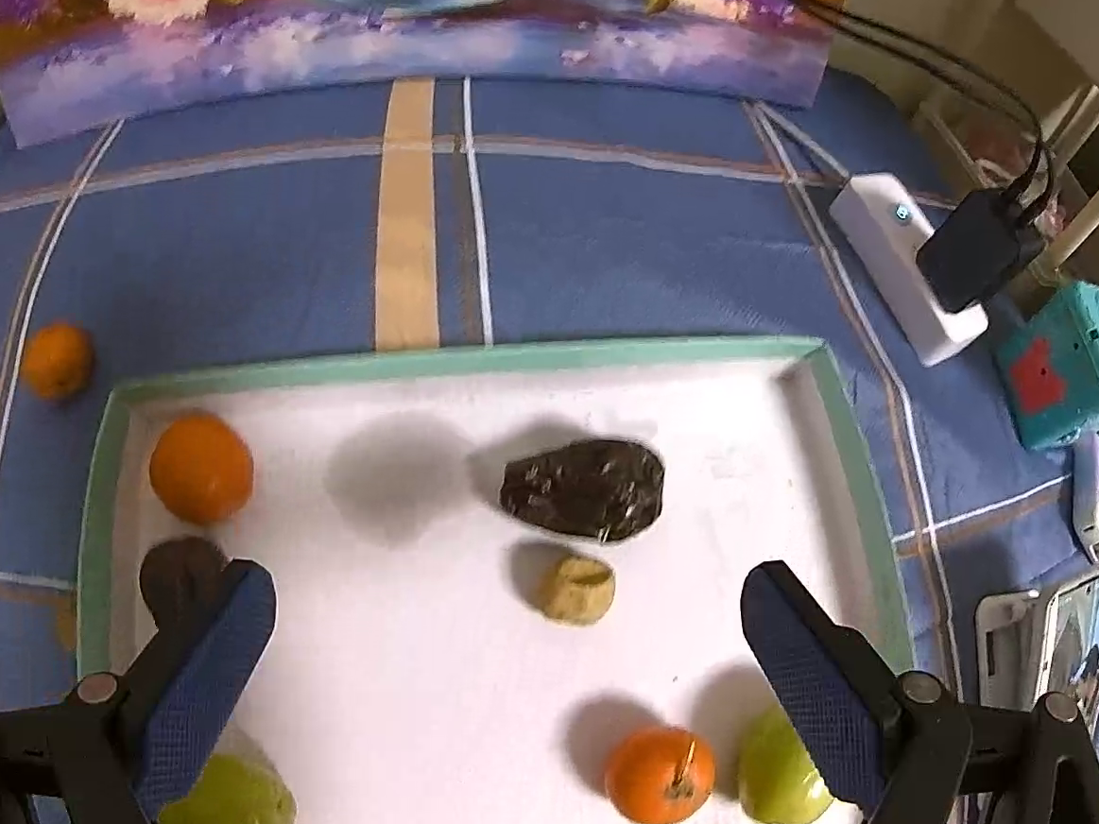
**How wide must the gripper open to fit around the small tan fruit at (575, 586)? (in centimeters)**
Approximately 2.4 cm.

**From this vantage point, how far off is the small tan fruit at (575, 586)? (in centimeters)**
Approximately 17.5 cm.

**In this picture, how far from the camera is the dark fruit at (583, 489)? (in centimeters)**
Approximately 18.5 cm.

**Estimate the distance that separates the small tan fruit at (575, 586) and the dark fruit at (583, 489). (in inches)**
Approximately 1.2 in.

